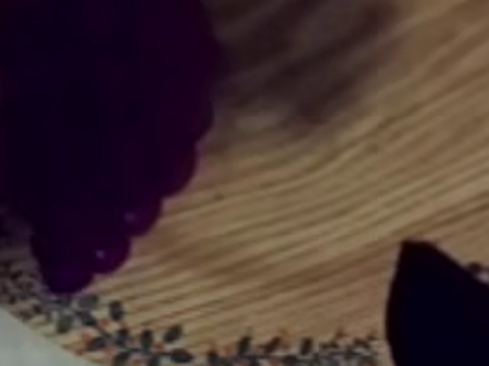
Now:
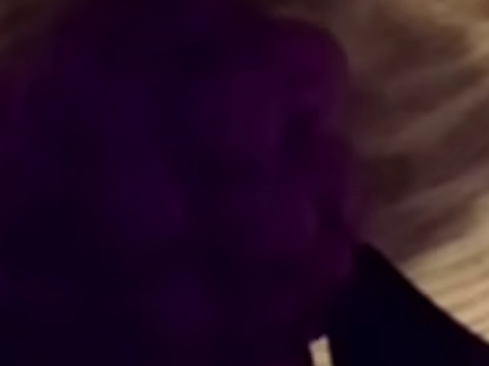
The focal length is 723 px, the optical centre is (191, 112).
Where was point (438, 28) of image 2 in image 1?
out of view
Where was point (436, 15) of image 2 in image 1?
out of view
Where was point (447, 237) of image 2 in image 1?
[259, 109]
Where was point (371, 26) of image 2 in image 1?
out of view
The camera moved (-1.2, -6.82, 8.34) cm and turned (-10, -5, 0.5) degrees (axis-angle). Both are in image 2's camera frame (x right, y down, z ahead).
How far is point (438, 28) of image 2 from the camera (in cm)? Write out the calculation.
Same point in image 1: out of view, so can't triangulate
Depth by eye ≈ 12.6 cm
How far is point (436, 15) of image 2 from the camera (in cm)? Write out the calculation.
Same point in image 1: out of view, so can't triangulate
Depth by eye ≈ 12.5 cm
